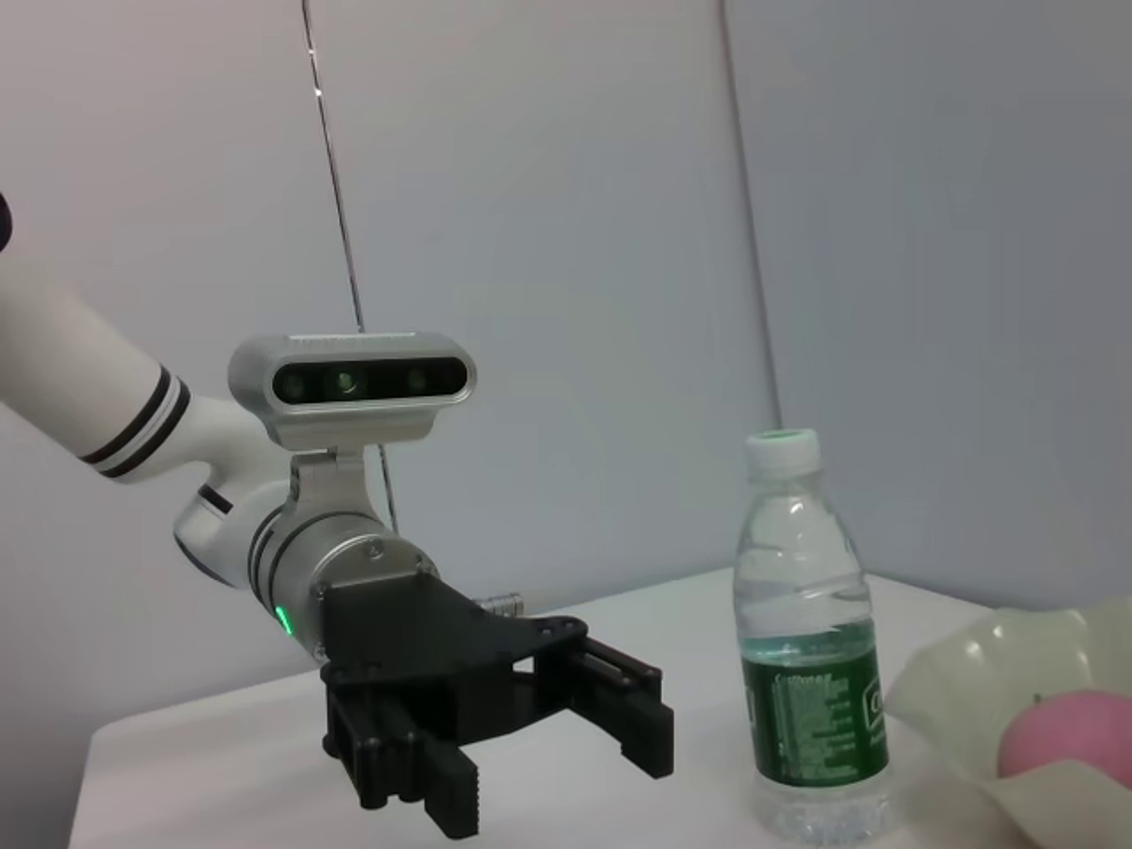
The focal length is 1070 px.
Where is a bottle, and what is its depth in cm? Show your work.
Pixel: (809, 657)
Opposite edges: (737, 646), (874, 633)
Span in pixels = sqrt((874 - 737)^2 + (646 - 633)^2) = 138 px
True span: about 5.9 cm
Distance from the camera = focal length * true span / span in pixels = 1070 * 5.9 / 138 = 45.7 cm
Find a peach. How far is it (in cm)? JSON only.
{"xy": [1065, 733], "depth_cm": 42.5}
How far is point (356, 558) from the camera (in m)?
0.409
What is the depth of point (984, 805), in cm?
48.3
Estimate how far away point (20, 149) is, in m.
0.756
